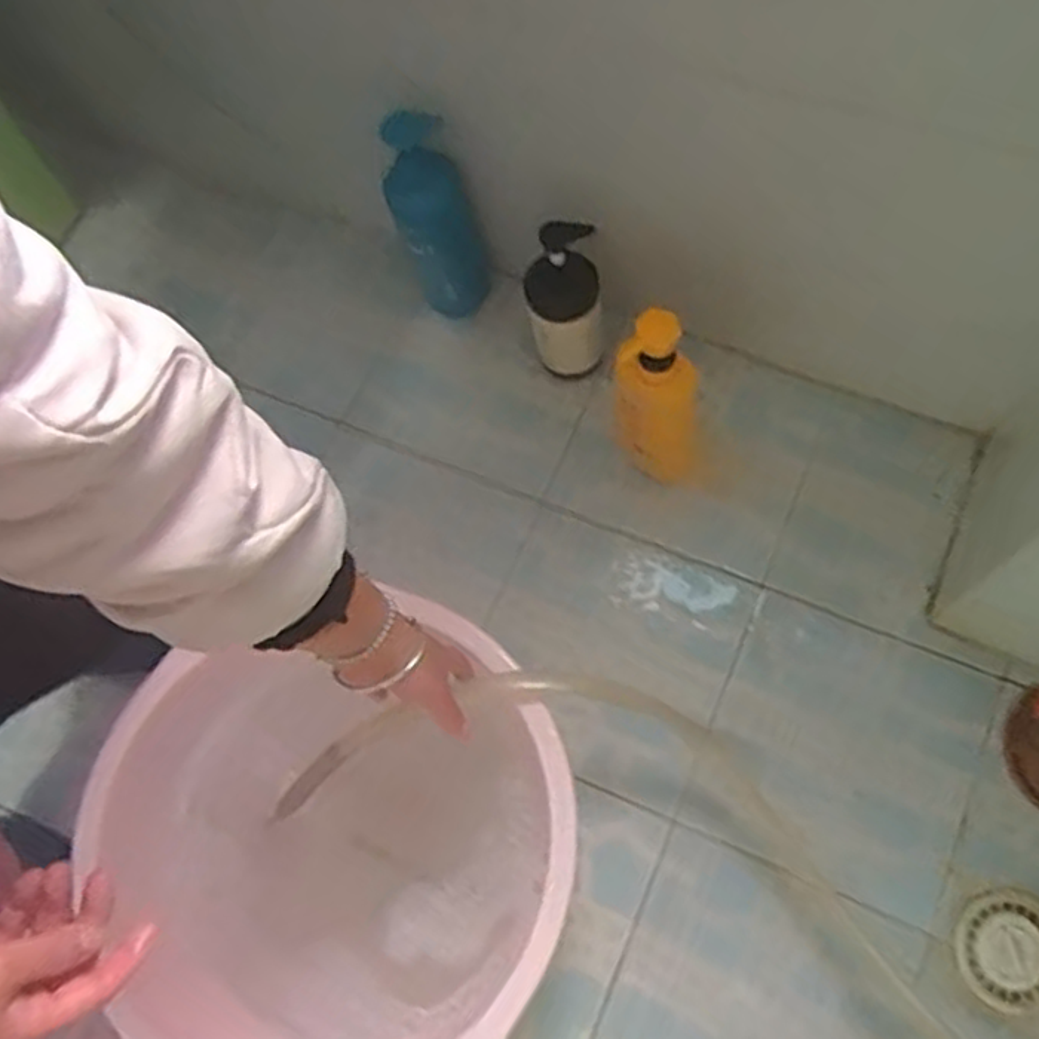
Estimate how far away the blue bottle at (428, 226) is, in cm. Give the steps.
Endpoints: (394, 110), (470, 315)
Actual size ≈ 22.1 cm
Size in the image = sqrt((470 - 394)^2 + (315 - 110)^2) = 219 px
Focal length ≈ 910 px
Depth = focal length * actual size / size in the image = 910 * 22.1 / 219 = 91.8 cm
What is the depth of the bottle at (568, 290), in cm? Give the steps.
Endpoints: (556, 220), (568, 378)
Actual size ≈ 15.8 cm
Size in the image = sqrt((568 - 556)^2 + (378 - 220)^2) = 158 px
Depth = focal length * actual size / size in the image = 910 * 15.8 / 158 = 91.0 cm
